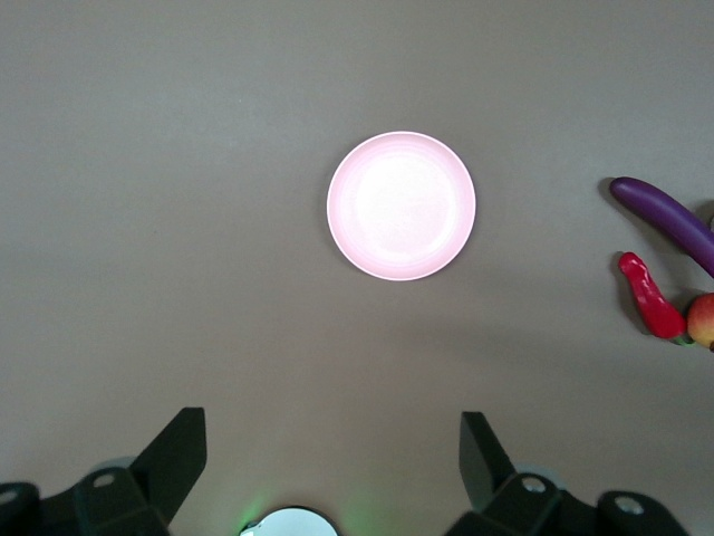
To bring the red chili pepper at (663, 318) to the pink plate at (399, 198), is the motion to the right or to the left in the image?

Left.

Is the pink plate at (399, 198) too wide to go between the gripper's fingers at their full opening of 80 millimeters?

Yes.

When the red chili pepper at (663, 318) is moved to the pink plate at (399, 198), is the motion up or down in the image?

Up.

